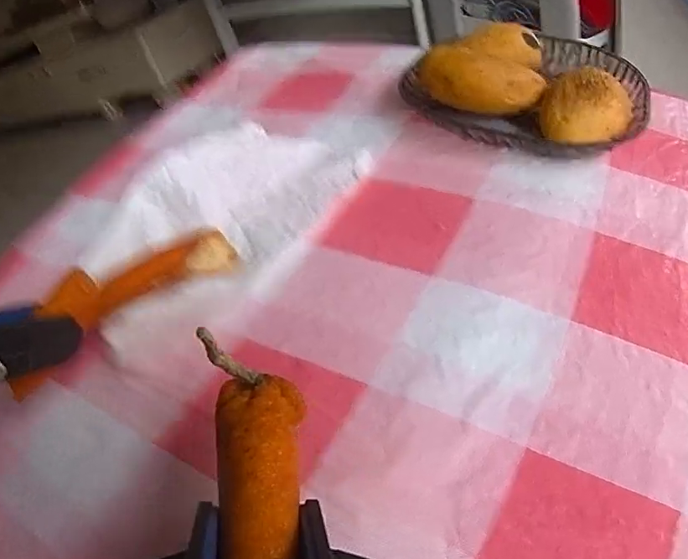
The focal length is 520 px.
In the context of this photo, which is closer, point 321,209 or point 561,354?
point 561,354

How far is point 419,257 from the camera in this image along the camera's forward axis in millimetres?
212

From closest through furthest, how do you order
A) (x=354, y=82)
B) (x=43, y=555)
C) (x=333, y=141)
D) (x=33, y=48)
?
(x=43, y=555) → (x=333, y=141) → (x=354, y=82) → (x=33, y=48)

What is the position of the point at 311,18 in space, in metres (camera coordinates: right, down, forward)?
(-0.066, -0.809, 1.438)

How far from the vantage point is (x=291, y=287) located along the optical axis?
0.697 feet

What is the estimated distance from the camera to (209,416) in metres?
0.173

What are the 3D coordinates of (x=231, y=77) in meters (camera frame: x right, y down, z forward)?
(-0.082, -0.166, 0.387)

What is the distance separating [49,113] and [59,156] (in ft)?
1.142

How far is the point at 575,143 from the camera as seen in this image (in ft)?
0.772

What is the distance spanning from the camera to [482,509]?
0.135 metres

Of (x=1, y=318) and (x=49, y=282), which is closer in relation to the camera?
(x=1, y=318)

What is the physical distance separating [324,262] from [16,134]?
231.1 centimetres

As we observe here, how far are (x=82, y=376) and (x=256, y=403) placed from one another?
0.382 feet

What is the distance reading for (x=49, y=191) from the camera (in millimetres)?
1351

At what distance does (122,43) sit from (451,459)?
1.522 m

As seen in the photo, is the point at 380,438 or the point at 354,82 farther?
the point at 354,82

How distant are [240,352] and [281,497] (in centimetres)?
9.3

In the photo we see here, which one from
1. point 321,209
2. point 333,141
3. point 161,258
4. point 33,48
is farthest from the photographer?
point 33,48

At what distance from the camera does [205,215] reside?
23.5 cm

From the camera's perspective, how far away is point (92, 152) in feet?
4.755

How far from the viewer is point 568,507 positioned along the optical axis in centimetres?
13.0

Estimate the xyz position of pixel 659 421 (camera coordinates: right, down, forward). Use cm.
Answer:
(10.7, 3.9, 14.3)

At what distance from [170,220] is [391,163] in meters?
0.114
